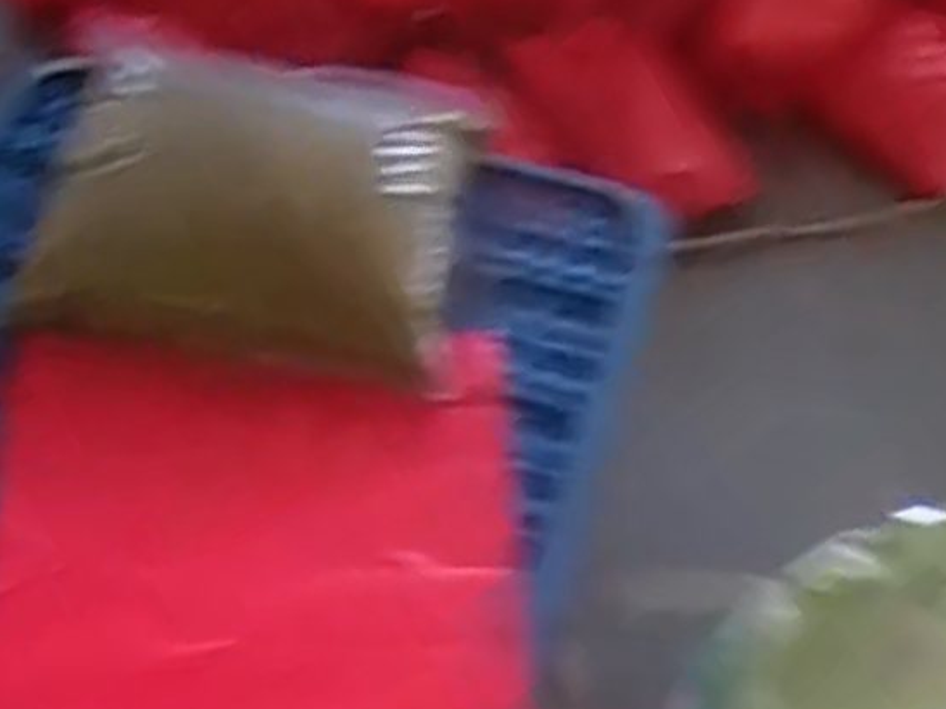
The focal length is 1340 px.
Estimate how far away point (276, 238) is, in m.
0.705
